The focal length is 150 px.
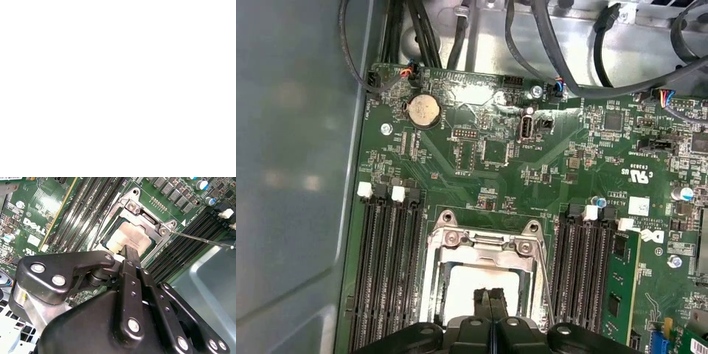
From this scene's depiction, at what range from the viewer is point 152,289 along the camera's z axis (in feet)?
0.33

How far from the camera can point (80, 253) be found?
0.331ft

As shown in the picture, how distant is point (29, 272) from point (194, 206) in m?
0.17

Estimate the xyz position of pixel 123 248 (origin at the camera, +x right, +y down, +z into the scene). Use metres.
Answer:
(0.007, -0.018, 0.165)

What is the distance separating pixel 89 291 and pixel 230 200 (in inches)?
8.21

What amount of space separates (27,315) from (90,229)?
0.12m

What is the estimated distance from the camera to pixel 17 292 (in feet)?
0.23

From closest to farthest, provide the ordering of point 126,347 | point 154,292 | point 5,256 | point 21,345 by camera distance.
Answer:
point 126,347 → point 154,292 → point 21,345 → point 5,256

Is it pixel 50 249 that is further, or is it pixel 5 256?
pixel 5 256

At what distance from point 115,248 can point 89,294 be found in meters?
0.09

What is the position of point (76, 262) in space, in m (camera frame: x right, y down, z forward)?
(-0.025, -0.001, 0.089)

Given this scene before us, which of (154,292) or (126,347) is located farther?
(154,292)

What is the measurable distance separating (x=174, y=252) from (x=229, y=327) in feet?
0.31

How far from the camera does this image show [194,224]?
0.539ft

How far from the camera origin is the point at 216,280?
0.16 m

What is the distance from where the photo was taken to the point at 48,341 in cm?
4.8

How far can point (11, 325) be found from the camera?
0.22 m

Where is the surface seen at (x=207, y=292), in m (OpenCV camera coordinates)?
(0.101, 0.031, 0.162)

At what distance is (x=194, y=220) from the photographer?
6.57 inches

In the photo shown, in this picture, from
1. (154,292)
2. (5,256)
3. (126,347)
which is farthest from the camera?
(5,256)

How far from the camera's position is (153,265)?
0.20 m

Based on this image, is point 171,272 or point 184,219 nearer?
point 184,219

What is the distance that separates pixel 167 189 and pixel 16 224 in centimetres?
17.0
